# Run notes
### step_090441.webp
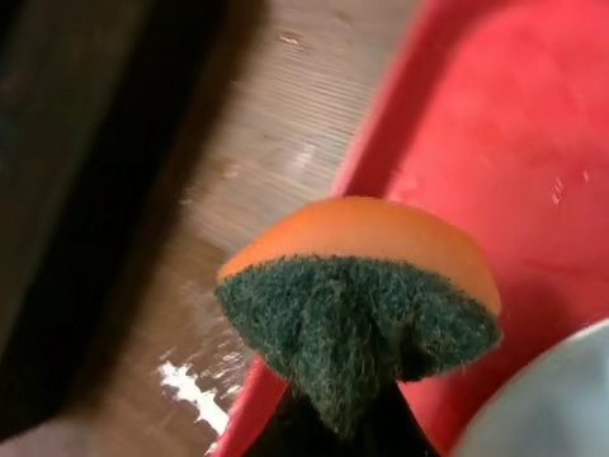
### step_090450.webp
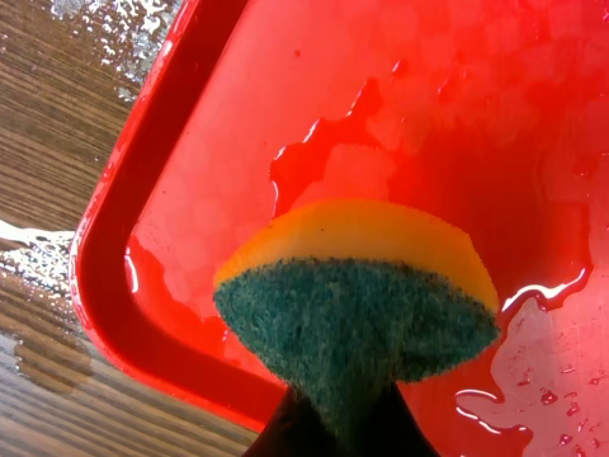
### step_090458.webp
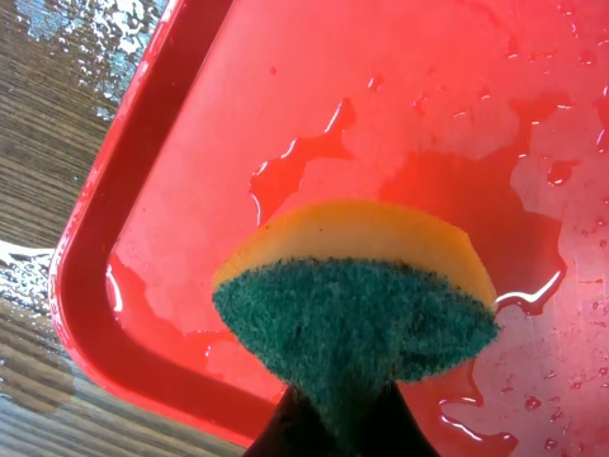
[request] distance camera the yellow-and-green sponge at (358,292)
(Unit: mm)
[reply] 74
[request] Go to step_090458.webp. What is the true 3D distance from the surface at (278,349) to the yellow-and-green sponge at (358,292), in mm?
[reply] 19
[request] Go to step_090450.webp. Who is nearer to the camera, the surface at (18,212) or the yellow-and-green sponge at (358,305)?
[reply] yellow-and-green sponge at (358,305)
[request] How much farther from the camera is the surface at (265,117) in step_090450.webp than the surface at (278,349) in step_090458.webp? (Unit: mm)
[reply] 79
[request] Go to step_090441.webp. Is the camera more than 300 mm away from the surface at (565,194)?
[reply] No.
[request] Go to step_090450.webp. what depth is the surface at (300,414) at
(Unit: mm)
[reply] 66
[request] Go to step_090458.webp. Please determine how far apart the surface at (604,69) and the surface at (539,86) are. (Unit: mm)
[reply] 28
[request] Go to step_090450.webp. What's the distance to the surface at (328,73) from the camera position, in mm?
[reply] 152
